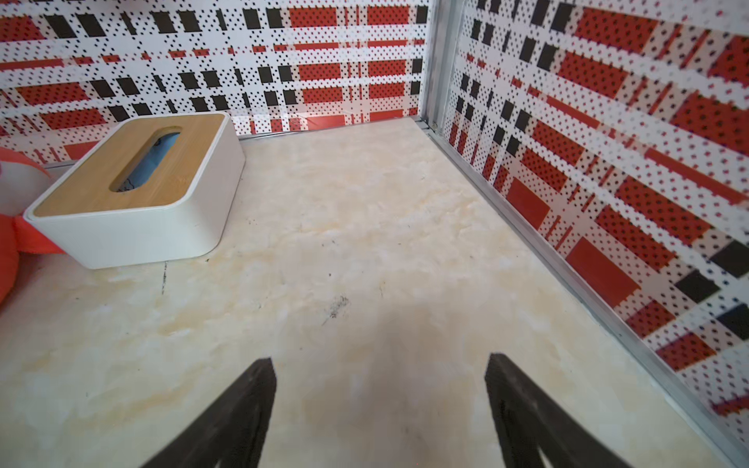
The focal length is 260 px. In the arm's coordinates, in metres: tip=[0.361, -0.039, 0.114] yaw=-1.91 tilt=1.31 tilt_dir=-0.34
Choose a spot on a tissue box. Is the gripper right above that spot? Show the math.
Tissue box: at (139, 205)
Spot straight below the gripper: (377, 449)
Gap right in the image ≈ -0.202 m
Gap up in the image ≈ 0.138 m
Image right, in the arm's axes = (cos(yaw), sin(yaw)) = (cos(-1.91), sin(-1.91)) = (-0.333, -0.943)
Image up, in the arm's axes = (-sin(yaw), cos(yaw)) = (0.943, -0.333)
Move = gap right * image right + gap up * image up = -0.202 * (-0.333, -0.943) + 0.138 * (0.943, -0.333) = (0.197, 0.145) m
Goal = tip + move = (0.361, -0.039) + (0.197, 0.145) = (0.558, 0.106) m
Length of the move = sqrt(0.197^2 + 0.145^2) = 0.245 m
Lined up (within 0.02 m)? 0.245 >= 0.02, so no
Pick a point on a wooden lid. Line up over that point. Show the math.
Wooden lid: at (87, 192)
Spot straight below the gripper: (377, 449)
Gap right in the image ≈ -0.258 m
Gap up in the image ≈ 0.153 m
Image right, in the arm's axes = (cos(yaw), sin(yaw)) = (cos(-1.91), sin(-1.91)) = (-0.333, -0.943)
Image up, in the arm's axes = (-sin(yaw), cos(yaw)) = (0.943, -0.333)
Move = gap right * image right + gap up * image up = -0.258 * (-0.333, -0.943) + 0.153 * (0.943, -0.333) = (0.230, 0.192) m
Goal = tip + move = (0.361, -0.039) + (0.230, 0.192) = (0.591, 0.153) m
Length of the move = sqrt(0.230^2 + 0.192^2) = 0.300 m
Lined up before moving (within 0.02 m)? 0.300 >= 0.02, so no
